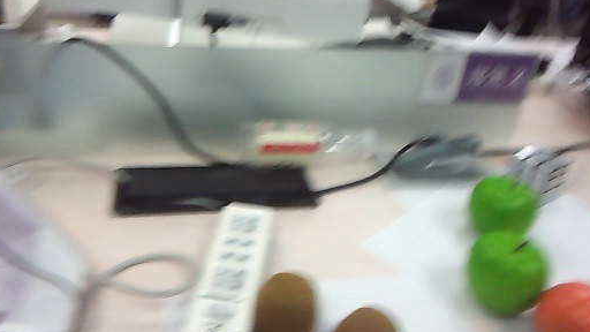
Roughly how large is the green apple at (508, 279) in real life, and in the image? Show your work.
True size: about 8.3 cm
Endpoints: (508, 231), (508, 315)
Size in the image = 315 - 231 = 84 px
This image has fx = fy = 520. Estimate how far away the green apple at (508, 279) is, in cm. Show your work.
Distance = focal length * true size / size in the image = 520 * 8.3 / 84 = 51.4 cm
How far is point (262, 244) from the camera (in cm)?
54.9
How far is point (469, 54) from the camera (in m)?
0.781
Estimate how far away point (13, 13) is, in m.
0.935
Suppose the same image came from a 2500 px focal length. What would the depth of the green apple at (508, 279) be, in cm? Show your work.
Distance = focal length * true size / size in the image = 2500 * 8.3 / 84 = 247.0 cm
